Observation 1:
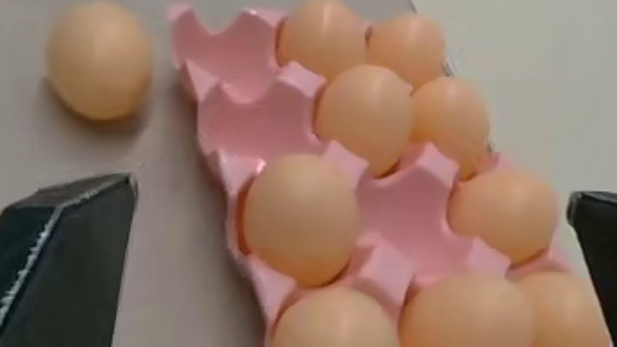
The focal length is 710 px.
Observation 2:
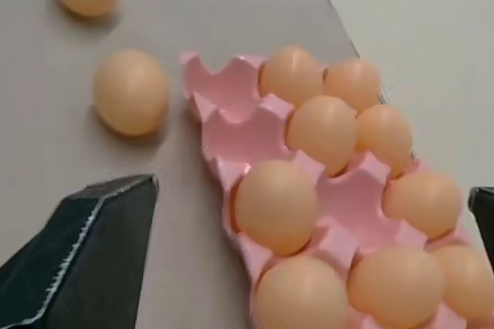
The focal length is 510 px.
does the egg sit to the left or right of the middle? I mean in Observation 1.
Left
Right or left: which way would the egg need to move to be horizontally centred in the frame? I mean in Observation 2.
Right
